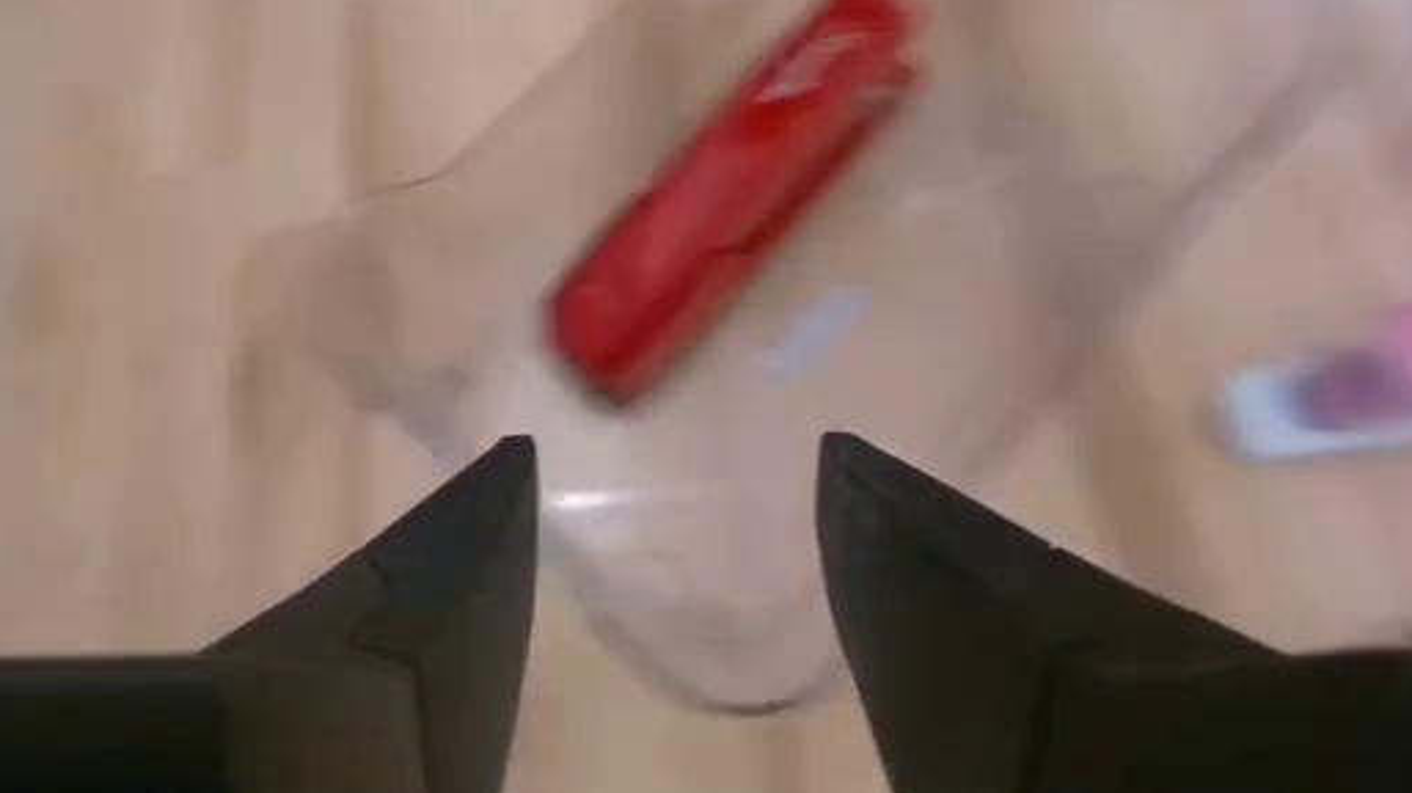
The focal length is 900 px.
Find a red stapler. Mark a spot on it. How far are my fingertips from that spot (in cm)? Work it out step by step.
Where the fingertips would meet: pixel (686, 472), depth ~ 10.9 cm
Red stapler: pixel (672, 260), depth ~ 28.5 cm
Forward = object depth - fingertip depth = 28.5 - 10.9 = 17.6 cm
Right of the fingertips ~ 1.3 cm
Down from the fingertips ~ -3.8 cm
Straight-line distance = sqrt(forward**2 + right**2 + down**2) = sqrt(17.6**2 + 1.3**2 + (-3.8)**2) = 18.1 cm
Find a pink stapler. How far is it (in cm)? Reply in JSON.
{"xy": [1388, 395], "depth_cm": 23.5}
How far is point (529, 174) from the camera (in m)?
0.360
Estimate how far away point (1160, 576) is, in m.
0.289
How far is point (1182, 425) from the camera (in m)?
0.305
